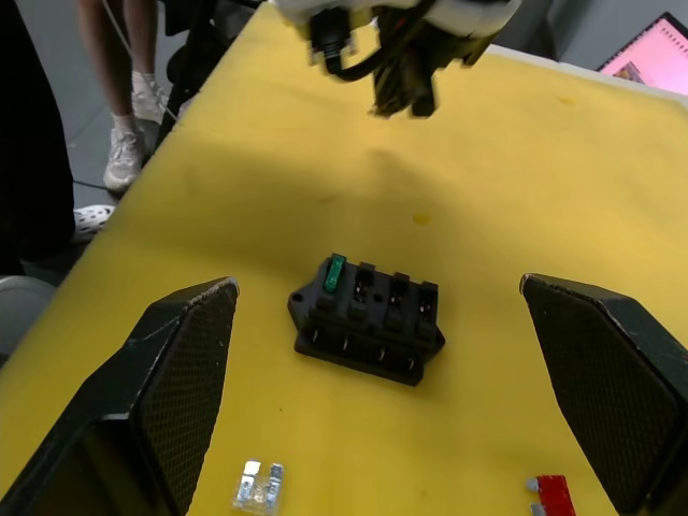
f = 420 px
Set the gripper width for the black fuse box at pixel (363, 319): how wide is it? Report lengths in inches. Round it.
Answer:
Around 2 inches across.
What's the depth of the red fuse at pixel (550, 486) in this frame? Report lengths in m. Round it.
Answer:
Around 0.18 meters.
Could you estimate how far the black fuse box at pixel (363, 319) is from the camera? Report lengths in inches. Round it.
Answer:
Depth: 8 inches.
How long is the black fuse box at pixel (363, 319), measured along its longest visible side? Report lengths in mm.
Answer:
Around 83 millimeters long.
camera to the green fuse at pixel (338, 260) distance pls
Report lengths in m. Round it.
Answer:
About 0.20 meters.
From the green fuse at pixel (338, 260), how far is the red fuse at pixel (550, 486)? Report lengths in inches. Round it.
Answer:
5 inches
